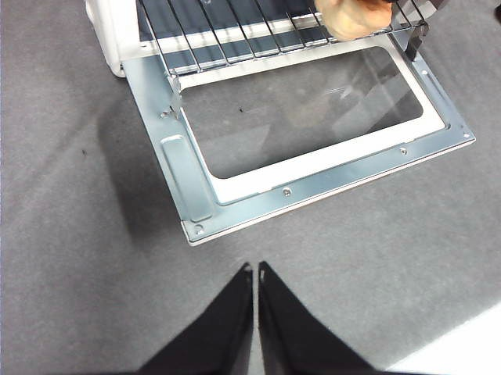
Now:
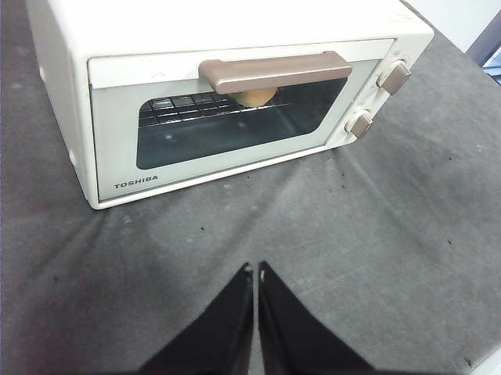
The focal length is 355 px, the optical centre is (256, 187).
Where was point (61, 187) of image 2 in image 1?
[85, 55]
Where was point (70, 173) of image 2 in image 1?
[93, 39]
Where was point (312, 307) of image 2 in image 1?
[361, 202]
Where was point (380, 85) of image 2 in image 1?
out of view
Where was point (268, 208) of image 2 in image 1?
[317, 91]
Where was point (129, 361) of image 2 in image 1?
[162, 239]
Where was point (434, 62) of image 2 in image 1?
out of view
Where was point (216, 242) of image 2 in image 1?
[256, 126]
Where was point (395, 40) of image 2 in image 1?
out of view
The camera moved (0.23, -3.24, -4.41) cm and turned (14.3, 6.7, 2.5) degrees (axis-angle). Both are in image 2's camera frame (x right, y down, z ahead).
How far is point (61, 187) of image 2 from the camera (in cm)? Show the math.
In image 1: (85, 55)
Lens distortion: small
Corrected for the turn = (85, 55) rotated by (-14.3, -6.7, -2.5) degrees = (39, 152)
Disparity in y = 152 - 187 = -35 px
Pixels from centre = 152 - 187 = -35 px
Depth = (focal length · move down - pixels from centre · move ahead) / disparity = (355 · (-3.24) - (-35) · (-4.41)) / (-35) = (-1150.2 - 154.35) / (-35) = -1304.55 / (-35) = 37.3 cm
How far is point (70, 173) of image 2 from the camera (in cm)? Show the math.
In image 1: (93, 39)
Lens distortion: small
Corrected for the turn = (93, 39) rotated by (-14.3, -6.7, -2.5) degrees = (48, 137)
Disparity in y = 137 - 173 = -36 px
Pixels from centre = 137 - 187 = -50 px
Depth = (focal length · move down - pixels from centre · move ahead) / disparity = (355 · (-3.24) - (-50) · (-4.41)) / (-36) = (-1150.2 - 220.5) / (-36) = -1370.7 / (-36) = 38.1 cm
